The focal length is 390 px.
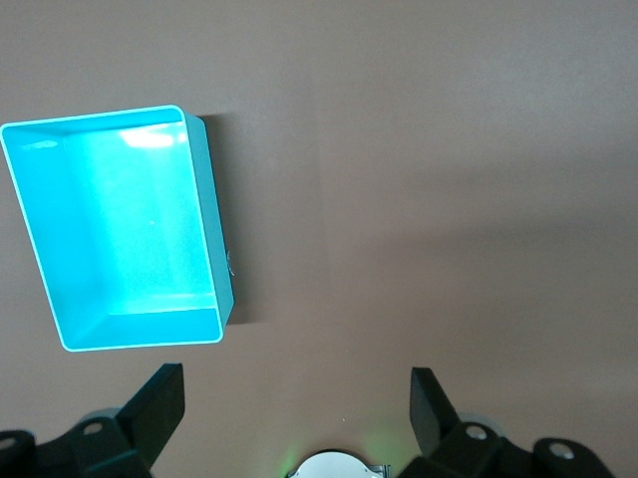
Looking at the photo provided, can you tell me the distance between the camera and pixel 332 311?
0.636 m

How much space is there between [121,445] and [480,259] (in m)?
0.586

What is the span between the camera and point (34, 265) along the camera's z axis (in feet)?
2.084

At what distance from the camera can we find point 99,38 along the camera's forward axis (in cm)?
54.4

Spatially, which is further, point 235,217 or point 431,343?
point 431,343

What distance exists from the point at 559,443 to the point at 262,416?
26.35 inches

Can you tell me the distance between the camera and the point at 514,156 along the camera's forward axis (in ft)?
1.846

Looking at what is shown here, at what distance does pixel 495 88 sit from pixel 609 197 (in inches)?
9.47

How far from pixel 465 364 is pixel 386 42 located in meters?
0.522

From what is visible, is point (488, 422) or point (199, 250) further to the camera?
point (488, 422)

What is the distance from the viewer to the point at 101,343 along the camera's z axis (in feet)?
1.869

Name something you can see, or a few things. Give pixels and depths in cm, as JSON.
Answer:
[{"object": "turquoise bin", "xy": [211, 189], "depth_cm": 57.4}]

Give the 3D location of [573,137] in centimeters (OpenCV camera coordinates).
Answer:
(36.3, -15.2, 55.3)

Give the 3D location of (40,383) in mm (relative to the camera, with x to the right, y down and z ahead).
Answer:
(-511, 255, 694)

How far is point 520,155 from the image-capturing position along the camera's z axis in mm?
562

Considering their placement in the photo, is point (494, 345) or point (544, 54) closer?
point (544, 54)

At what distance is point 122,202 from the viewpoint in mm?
602

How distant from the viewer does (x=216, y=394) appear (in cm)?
68.6
